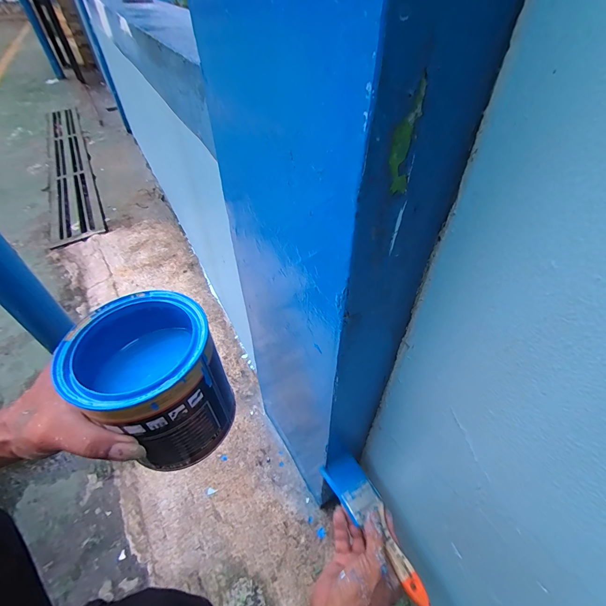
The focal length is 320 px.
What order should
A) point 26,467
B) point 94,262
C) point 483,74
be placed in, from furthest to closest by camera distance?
point 94,262 > point 26,467 > point 483,74

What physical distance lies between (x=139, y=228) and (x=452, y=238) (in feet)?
4.887

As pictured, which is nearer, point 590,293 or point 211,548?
point 590,293

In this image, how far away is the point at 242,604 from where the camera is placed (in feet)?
1.761

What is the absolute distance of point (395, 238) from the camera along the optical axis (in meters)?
0.187

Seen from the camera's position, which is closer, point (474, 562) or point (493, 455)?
point (493, 455)

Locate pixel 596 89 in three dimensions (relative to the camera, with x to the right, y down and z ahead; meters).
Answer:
(0.113, -0.082, 0.123)

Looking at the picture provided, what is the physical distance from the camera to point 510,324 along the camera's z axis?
0.630 ft

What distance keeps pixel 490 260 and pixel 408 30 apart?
0.128 m

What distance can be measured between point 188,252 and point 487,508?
1.220 metres

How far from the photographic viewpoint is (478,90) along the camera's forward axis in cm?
15.1

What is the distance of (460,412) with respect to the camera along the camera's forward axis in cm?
26.3

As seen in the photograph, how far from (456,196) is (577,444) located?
0.158m

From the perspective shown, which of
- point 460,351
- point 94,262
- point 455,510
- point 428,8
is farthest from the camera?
point 94,262

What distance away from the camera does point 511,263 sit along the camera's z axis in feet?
0.585

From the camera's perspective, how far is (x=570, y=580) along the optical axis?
0.224m

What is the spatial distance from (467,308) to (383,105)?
0.489ft

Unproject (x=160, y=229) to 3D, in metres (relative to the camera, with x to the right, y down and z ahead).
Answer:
(-0.622, -0.321, 1.403)

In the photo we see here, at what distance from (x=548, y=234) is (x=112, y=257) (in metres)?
1.463

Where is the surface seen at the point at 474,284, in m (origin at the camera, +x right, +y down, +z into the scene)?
(0.110, -0.012, 0.205)

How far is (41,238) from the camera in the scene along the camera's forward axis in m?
1.448

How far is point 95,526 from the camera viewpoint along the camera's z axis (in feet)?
2.097
